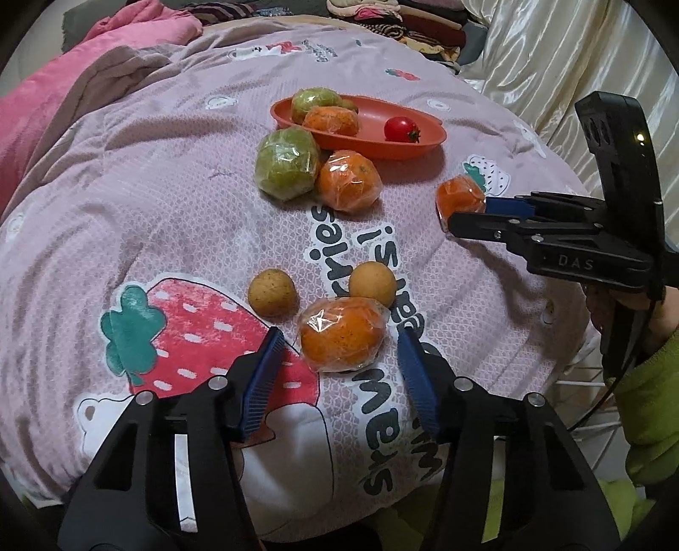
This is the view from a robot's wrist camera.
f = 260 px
- lens-to-spot at x=495, y=101 distance (centimeters): 101.2
- the spot at x=301, y=166 z-depth (centimeters): 14.5
- camera depth of the spot at x=415, y=173 (centimeters): 19.8
- estimated depth of the spot at x=221, y=117 (centimeters): 18.2
- the spot at x=226, y=224 camera depth (centimeters): 14.5
- the spot at x=268, y=406 camera distance (centimeters): 10.5
